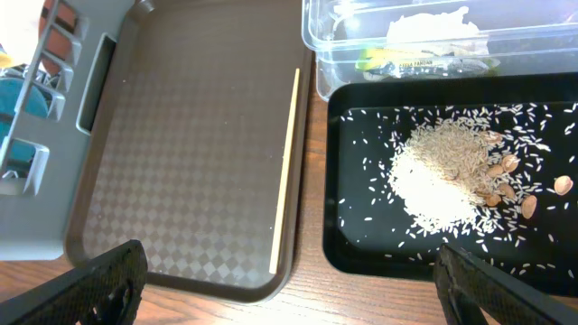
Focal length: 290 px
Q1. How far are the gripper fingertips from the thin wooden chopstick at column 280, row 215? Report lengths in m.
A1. 0.226 meters

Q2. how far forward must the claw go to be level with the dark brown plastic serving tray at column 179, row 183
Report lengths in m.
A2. 0.248 meters

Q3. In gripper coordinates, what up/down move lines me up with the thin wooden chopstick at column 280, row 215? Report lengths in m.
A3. 0.115 meters down

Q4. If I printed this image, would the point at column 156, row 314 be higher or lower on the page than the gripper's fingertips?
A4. lower

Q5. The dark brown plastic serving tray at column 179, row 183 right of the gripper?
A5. nope

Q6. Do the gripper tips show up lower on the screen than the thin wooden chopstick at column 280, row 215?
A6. yep

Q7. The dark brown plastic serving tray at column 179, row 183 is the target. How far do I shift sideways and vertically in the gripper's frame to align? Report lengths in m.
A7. 0.135 meters left; 0.106 meters down

